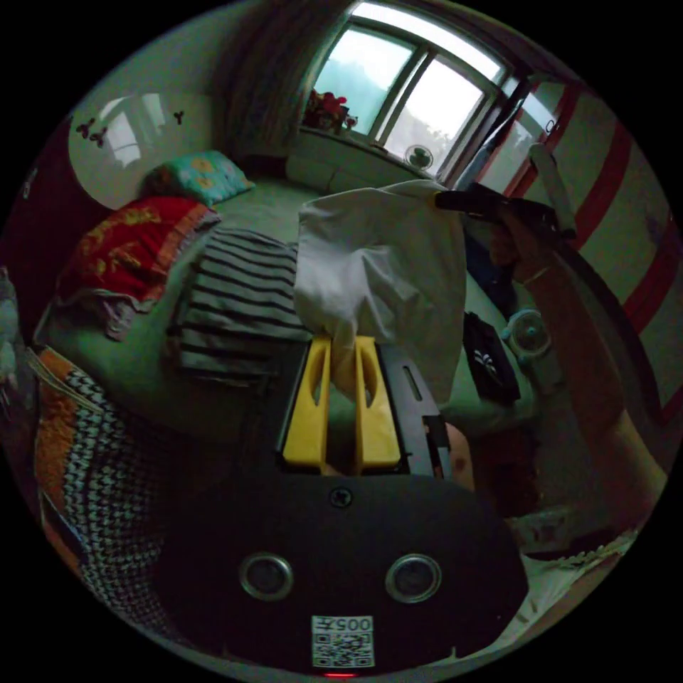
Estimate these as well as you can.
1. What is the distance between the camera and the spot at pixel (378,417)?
7.7 cm
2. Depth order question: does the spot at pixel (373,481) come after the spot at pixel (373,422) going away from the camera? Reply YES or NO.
NO
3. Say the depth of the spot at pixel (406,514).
4.2 cm
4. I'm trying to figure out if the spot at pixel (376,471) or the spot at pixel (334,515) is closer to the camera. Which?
the spot at pixel (334,515)
